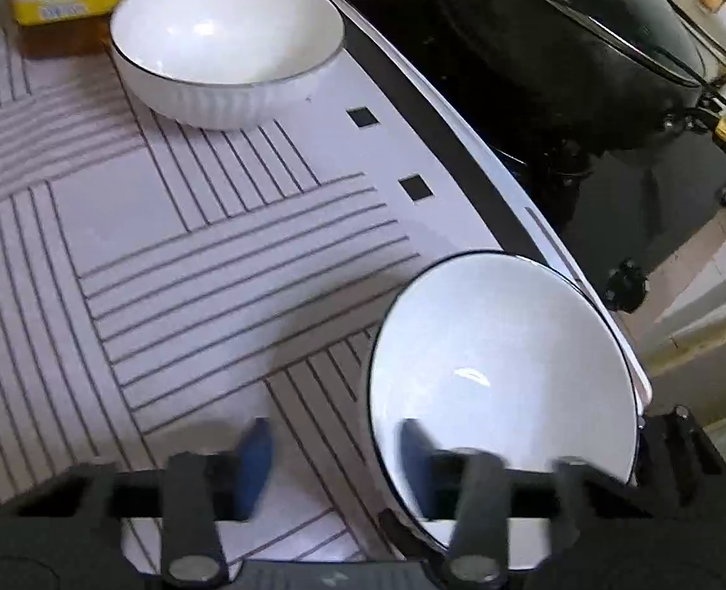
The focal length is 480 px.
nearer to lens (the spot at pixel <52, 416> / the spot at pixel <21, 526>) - The spot at pixel <21, 526>
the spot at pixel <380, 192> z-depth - 0.251 m
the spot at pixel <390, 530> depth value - 0.177 m
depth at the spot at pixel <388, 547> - 0.178 m
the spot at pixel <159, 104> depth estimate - 0.195 m
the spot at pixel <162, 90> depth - 0.180 m
